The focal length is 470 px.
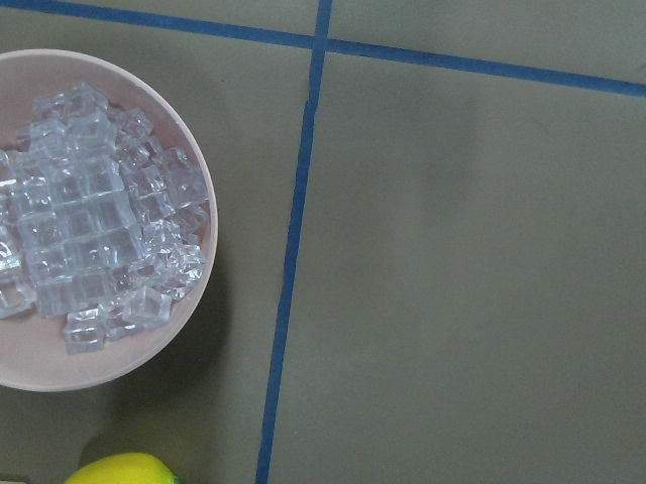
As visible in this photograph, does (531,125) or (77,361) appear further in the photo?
(531,125)

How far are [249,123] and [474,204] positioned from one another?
191mm

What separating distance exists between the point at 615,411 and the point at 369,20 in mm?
377

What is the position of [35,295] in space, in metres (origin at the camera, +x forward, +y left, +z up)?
(0.328, 0.203, -0.039)

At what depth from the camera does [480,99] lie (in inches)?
14.59

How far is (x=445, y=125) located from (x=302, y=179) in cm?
12.2

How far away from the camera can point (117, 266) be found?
0.31 meters

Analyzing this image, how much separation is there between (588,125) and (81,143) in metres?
0.38

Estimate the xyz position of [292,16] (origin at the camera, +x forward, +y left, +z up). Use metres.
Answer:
(0.365, 0.025, 0.175)

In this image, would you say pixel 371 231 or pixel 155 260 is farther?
pixel 371 231

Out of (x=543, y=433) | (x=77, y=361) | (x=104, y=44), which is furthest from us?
(x=543, y=433)

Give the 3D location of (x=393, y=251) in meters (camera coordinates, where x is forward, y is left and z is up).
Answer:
(0.376, -0.056, -0.009)

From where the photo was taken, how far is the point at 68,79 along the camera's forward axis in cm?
29.4

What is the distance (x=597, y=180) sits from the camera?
1.233ft

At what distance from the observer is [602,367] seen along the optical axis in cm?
38.4

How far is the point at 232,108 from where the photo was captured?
36.7 cm

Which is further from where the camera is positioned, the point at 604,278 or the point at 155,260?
the point at 604,278

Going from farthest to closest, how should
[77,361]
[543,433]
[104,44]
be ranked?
1. [543,433]
2. [104,44]
3. [77,361]

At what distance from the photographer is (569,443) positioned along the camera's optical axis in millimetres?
387

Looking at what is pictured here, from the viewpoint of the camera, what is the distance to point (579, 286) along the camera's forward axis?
1.248ft

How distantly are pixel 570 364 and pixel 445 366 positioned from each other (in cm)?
10.4

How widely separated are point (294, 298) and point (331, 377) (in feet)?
0.23

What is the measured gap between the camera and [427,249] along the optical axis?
0.38 metres
